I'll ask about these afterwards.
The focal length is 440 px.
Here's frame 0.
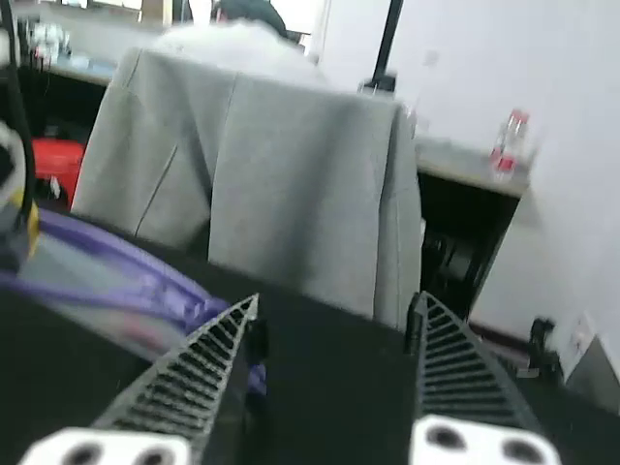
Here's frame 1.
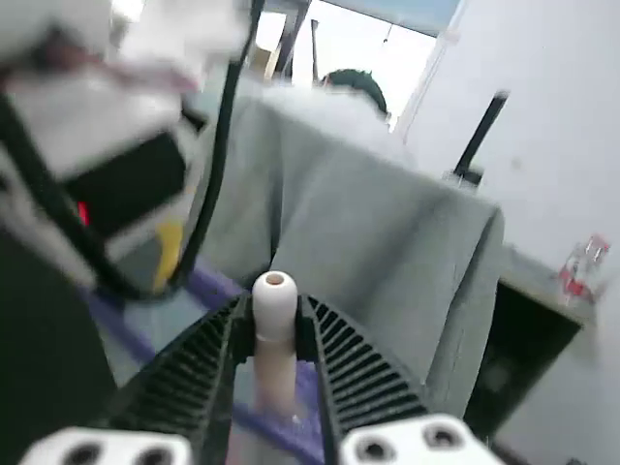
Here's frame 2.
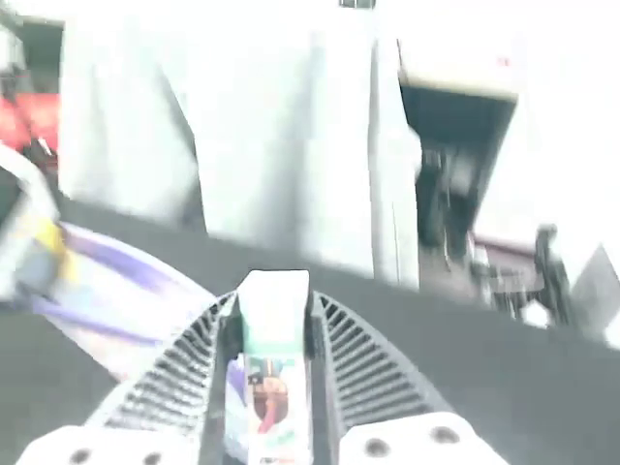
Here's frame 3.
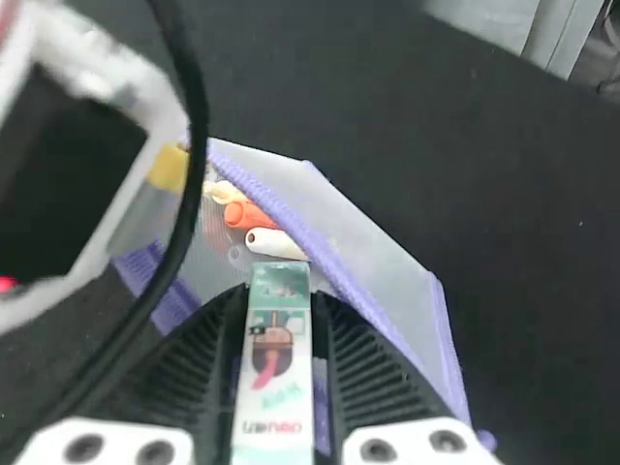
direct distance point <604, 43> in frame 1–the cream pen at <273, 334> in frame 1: 189 cm
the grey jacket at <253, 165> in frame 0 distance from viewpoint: 59 cm
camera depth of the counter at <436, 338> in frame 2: 41 cm
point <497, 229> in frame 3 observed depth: 30 cm
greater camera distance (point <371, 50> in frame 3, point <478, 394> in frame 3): Point <371, 50> in frame 3
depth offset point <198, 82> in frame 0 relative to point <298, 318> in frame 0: 18 cm
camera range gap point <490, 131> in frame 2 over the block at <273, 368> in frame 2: 120 cm
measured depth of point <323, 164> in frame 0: 58 cm
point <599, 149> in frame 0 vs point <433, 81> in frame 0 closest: Point <599, 149> in frame 0
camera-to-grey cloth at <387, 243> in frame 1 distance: 56 cm
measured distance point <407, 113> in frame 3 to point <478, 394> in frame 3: 20 cm
